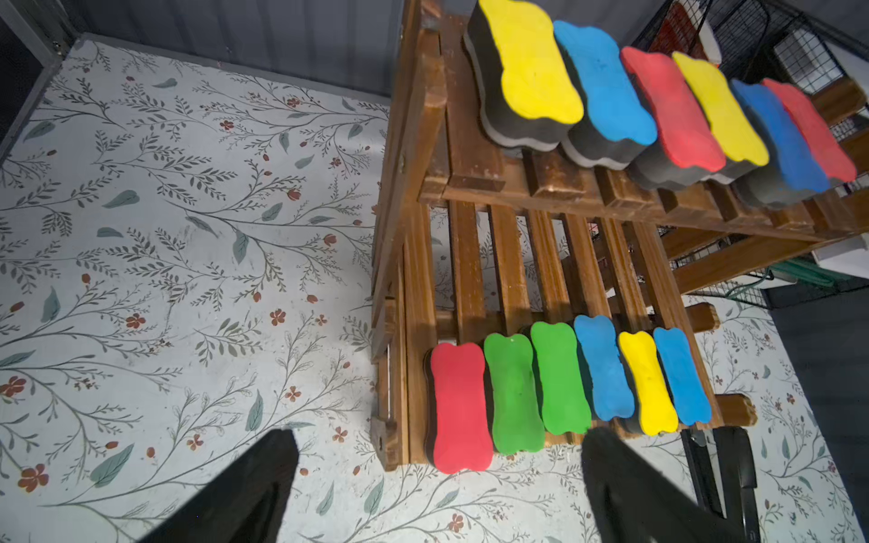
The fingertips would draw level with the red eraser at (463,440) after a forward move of 5 cm.
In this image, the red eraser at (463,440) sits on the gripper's right.
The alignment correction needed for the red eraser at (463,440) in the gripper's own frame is 2 cm right and 7 cm down.
